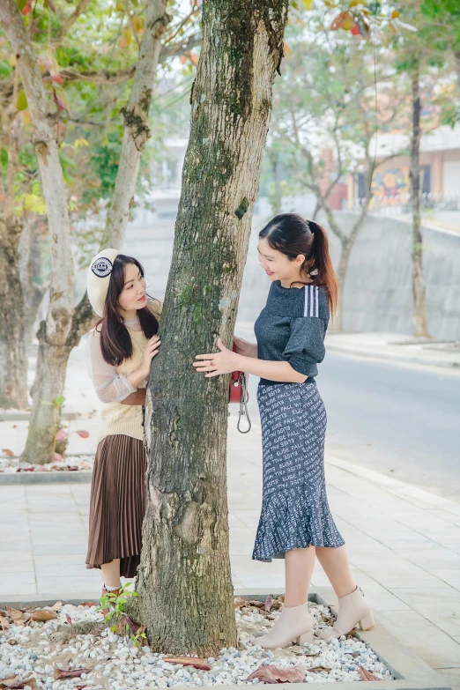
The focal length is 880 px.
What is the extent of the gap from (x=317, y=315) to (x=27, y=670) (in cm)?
174

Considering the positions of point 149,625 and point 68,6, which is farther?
point 68,6

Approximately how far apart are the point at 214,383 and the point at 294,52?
24.4 metres

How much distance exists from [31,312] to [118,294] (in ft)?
55.6

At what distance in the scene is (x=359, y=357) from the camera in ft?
70.6

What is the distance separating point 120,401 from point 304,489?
2.80 ft

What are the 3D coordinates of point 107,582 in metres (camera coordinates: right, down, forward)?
(-0.55, 1.07, 3.99)

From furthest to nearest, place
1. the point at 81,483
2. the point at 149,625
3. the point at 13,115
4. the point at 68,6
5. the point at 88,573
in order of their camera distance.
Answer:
the point at 68,6 > the point at 13,115 > the point at 81,483 > the point at 88,573 > the point at 149,625

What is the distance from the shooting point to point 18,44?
707cm

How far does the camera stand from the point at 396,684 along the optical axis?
10.1 feet

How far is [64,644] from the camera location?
3.51 metres

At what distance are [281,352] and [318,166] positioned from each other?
986 inches

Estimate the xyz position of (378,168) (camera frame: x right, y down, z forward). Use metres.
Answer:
(5.86, -6.96, 34.78)

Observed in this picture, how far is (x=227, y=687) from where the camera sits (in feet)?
9.83

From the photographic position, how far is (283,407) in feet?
11.7

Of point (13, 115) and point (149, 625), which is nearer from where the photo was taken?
point (149, 625)

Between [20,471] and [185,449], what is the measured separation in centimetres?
473

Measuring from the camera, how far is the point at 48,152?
24.3ft

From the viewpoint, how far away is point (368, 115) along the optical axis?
86.4ft

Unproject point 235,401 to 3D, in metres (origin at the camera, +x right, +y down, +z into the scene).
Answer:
(0.02, 0.22, 3.48)

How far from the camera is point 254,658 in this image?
11.2 feet

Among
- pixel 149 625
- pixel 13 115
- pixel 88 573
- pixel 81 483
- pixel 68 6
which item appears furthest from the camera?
pixel 68 6
